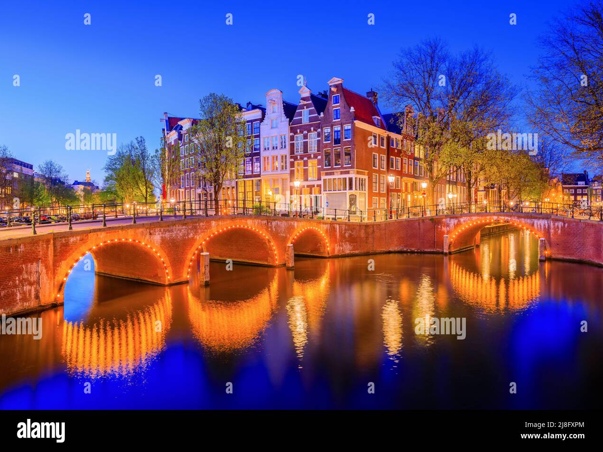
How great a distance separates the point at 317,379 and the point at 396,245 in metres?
30.4

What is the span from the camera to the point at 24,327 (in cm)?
1678

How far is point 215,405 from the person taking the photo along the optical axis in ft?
36.5

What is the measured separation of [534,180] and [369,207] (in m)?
27.0

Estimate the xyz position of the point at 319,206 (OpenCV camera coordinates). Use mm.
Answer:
(2077, -2276, 46597)

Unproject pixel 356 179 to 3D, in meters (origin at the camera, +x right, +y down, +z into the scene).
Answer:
(6.00, -5.10, 44.10)

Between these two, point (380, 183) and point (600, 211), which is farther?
point (380, 183)

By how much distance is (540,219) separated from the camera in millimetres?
34568

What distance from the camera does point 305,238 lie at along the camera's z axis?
38407 mm

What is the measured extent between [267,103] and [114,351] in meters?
41.1

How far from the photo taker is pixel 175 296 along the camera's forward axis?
2311 centimetres

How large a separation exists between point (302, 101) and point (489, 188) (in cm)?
4350

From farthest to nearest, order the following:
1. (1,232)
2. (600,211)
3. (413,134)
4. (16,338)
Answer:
(413,134) → (600,211) → (1,232) → (16,338)

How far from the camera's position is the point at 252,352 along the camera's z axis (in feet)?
48.9

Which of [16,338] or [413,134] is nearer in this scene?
[16,338]

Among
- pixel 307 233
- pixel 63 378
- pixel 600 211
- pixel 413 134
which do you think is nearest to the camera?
pixel 63 378

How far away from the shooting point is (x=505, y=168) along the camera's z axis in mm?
43445

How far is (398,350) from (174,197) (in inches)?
2645

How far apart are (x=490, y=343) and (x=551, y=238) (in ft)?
78.6

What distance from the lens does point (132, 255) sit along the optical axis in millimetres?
26824

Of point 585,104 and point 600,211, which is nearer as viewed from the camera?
point 585,104

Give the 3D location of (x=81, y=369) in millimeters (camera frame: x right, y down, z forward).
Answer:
(-7322, 4793, 13402)

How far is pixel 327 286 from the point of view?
86.7 ft
